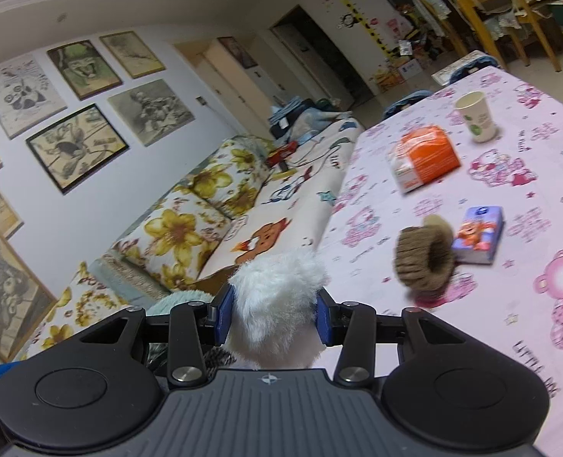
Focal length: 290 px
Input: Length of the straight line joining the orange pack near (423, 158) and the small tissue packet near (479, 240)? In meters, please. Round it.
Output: About 0.19 meters.
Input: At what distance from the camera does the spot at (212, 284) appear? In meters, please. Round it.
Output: About 0.39 meters.
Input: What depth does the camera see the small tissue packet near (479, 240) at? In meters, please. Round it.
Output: About 0.22 meters.
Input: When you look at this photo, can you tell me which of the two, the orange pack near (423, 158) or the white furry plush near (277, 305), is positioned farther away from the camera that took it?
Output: The orange pack.
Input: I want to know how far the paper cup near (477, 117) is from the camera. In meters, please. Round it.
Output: About 0.33 meters.
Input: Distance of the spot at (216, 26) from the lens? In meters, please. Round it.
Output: About 2.44 meters.
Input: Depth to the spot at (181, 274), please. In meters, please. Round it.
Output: About 0.95 meters.
